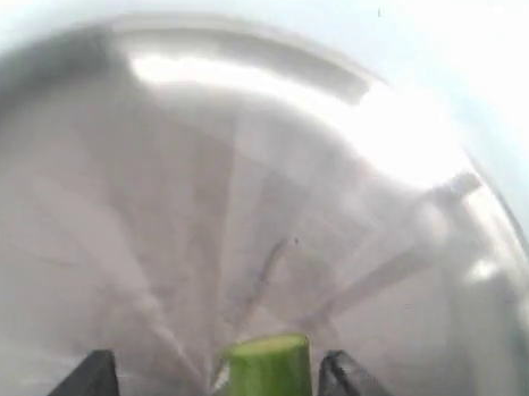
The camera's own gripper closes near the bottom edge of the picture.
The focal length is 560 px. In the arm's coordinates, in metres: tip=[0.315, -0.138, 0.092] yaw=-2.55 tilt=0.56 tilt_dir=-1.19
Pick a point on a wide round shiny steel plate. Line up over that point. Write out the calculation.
Wide round shiny steel plate: pixel (158, 191)
Where the gripper would land: (188, 376)
Offset right in the picture ≈ -0.012 m
Offset up in the picture ≈ 0.066 m
Picture right, in the arm's axes = (cos(yaw), sin(yaw)) = (cos(-2.55), sin(-2.55)) = (-0.830, -0.558)
Picture up, in the arm's axes = (-sin(yaw), cos(yaw)) = (0.558, -0.830)
Move = offset right × picture right + offset up × picture up = -0.012 × (-0.830, -0.558) + 0.066 × (0.558, -0.830) = (0.047, -0.048) m
Goal = tip + move = (0.315, -0.138) + (0.047, -0.048) = (0.362, -0.186) m
Length of the move = √(0.047² + (-0.048)²) = 0.067 m
Lined up before the move (within 0.02 m)? 0.067 ≥ 0.02, so no
